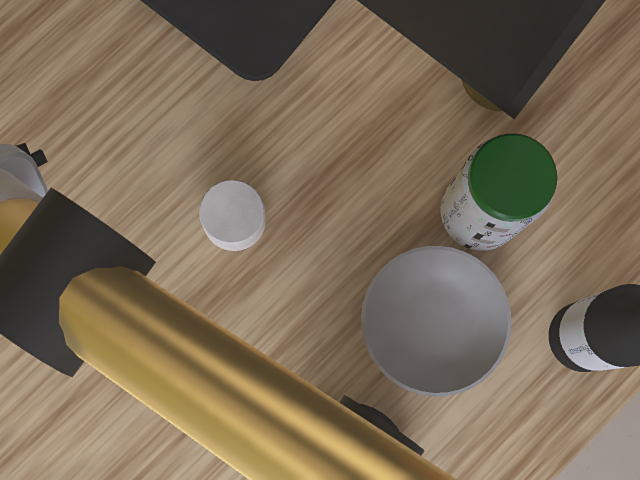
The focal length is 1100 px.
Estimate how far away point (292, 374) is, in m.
0.554
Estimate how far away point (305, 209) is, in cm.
95.0
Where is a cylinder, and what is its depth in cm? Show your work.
Pixel: (232, 215)
Edges: (217, 183), (249, 246)
Span in pixels = √((249 − 217)² + (246 − 183)²) = 71 px
Physical span ≈ 5.9 cm
Depth = focal length × physical span ÷ span in pixels = 1100 × 5.9 ÷ 71 = 91.4 cm
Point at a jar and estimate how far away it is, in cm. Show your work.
Pixel: (499, 191)
Edges: (466, 160), (529, 223)
Span in pixels = √((529 − 466)² + (223 − 160)²) = 89 px
Physical span ≈ 6.7 cm
Depth = focal length × physical span ÷ span in pixels = 1100 × 6.7 ÷ 89 = 82.8 cm
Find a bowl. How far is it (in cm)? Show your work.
Pixel: (436, 321)
Edges: (369, 287), (503, 354)
Span in pixels = √((503 − 369)² + (354 − 287)²) = 150 px
Physical span ≈ 12.4 cm
Depth = focal length × physical span ÷ span in pixels = 1100 × 12.4 ÷ 150 = 90.9 cm
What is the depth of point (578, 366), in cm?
90.0
